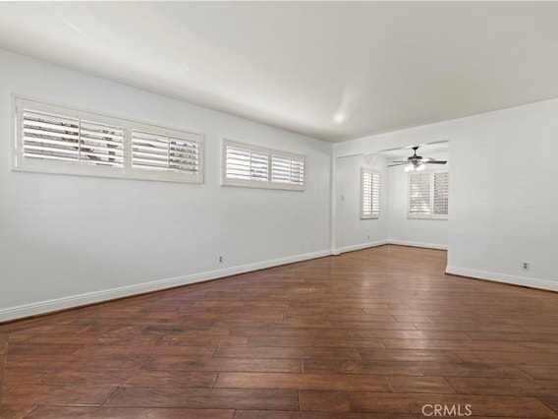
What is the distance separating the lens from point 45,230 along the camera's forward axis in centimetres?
271

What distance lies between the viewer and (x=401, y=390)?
1.54 metres

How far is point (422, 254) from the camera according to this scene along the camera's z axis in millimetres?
6230

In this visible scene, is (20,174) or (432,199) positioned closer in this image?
(20,174)

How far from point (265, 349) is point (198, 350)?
0.51m

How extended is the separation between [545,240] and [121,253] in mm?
5636

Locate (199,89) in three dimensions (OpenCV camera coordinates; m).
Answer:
(-1.00, -1.51, 3.30)

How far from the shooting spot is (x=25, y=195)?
2617mm

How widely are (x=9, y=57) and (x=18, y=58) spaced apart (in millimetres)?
61

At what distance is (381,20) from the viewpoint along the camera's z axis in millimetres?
1989

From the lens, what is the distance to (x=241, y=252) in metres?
4.37

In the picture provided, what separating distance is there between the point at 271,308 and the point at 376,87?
2.86 m

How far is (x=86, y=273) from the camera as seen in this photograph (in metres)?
2.95

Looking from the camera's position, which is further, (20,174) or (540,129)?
(540,129)

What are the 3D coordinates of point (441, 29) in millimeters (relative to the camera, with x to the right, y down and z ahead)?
(1321, -1461, 2080)

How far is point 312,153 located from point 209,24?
3754 mm

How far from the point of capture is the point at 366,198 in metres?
7.22

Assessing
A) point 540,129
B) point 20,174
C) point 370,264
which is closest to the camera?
point 20,174

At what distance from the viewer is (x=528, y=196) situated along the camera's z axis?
3670 mm

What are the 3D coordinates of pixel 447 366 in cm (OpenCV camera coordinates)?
(117, 109, 178)

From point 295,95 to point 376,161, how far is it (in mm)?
4952

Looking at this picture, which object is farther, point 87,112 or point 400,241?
point 400,241

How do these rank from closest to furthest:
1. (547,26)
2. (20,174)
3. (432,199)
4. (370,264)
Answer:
(547,26) < (20,174) < (370,264) < (432,199)
